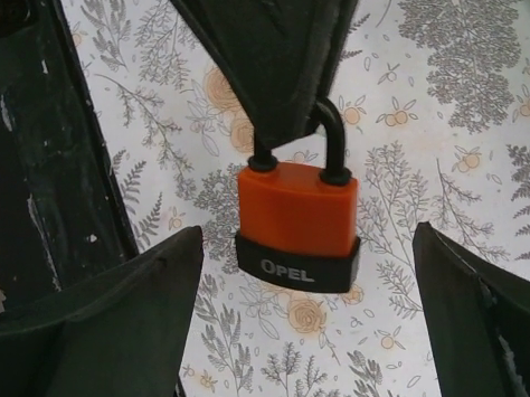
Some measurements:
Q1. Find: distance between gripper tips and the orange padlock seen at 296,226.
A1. 0.6 centimetres

